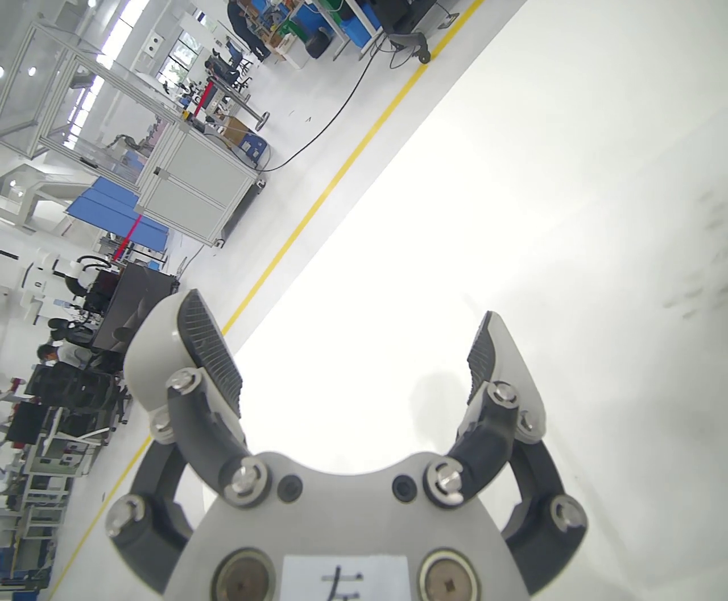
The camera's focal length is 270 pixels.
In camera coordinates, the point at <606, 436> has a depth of 144 mm.
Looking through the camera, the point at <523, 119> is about 246 mm away.
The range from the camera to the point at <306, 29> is 3112 mm.
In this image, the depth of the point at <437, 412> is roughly 213 mm.
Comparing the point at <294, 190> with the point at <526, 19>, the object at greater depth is the point at <294, 190>.
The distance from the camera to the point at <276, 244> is 2054 mm.
